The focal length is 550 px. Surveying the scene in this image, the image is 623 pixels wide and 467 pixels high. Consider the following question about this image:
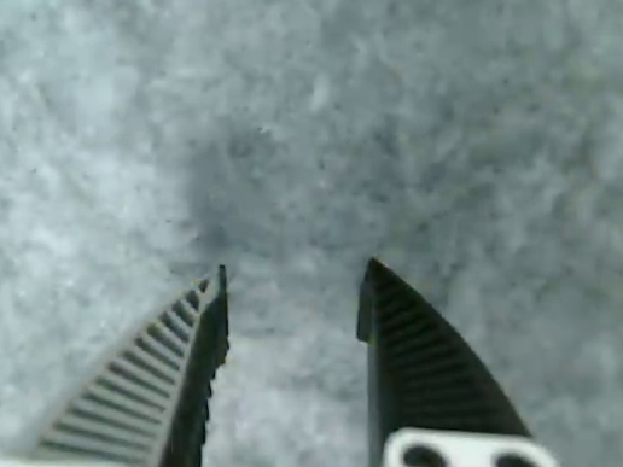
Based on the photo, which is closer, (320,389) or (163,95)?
(163,95)

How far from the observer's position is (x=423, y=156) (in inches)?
4.17

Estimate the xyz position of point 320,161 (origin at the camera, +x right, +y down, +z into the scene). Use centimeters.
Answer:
(0.2, -1.4, 10.6)

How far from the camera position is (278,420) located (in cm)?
12.5

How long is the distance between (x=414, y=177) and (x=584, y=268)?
4.0cm

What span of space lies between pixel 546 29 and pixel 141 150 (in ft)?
0.26

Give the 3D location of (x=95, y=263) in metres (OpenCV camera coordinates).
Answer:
(-0.046, 0.006, 0.114)

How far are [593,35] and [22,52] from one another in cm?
10.4

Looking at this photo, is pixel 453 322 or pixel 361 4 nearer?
pixel 361 4

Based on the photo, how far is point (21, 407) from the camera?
4.97 inches

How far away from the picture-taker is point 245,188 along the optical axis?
0.354 feet

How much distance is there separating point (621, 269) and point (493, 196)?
3.1 centimetres

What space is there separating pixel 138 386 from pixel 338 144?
0.184 ft

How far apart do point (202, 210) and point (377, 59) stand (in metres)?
0.04

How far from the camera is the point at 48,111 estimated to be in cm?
10.3

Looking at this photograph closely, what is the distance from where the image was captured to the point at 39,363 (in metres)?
0.12

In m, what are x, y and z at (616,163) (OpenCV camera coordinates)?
(0.058, -0.013, 0.109)

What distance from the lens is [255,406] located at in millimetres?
124

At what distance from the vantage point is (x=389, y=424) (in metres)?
0.09

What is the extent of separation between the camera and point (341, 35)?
0.10 metres
